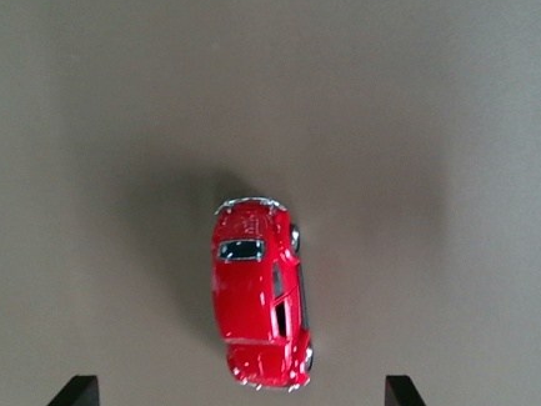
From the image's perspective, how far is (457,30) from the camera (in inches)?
8.62

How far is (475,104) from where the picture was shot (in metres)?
0.223

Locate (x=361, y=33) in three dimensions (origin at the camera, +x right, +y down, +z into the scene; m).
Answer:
(0.044, -0.082, 0.232)

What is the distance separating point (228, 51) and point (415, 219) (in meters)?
0.130

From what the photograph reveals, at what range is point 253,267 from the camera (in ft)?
0.784

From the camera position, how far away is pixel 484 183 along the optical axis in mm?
230

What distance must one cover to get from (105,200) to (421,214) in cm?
18.6

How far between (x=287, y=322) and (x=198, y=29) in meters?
0.162

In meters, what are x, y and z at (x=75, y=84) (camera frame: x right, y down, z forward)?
(-0.116, -0.071, 0.287)

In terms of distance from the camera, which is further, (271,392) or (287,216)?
(271,392)

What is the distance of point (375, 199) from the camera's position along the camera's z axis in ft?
0.813

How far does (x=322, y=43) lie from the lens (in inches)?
9.39

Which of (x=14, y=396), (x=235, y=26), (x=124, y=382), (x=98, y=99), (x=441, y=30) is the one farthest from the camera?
(x=14, y=396)

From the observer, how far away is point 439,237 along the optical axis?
0.793 feet

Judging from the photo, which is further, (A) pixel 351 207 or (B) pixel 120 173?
(B) pixel 120 173

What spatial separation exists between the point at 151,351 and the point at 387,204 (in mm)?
179

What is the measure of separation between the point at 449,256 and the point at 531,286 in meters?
0.041

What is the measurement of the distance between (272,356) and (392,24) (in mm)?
177

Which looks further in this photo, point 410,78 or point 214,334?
point 214,334

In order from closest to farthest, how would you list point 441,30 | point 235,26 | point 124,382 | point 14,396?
point 441,30 → point 235,26 → point 124,382 → point 14,396

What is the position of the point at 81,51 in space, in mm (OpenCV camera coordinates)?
(-110, -88, 281)

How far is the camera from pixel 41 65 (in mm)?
291

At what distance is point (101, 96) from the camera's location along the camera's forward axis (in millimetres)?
283
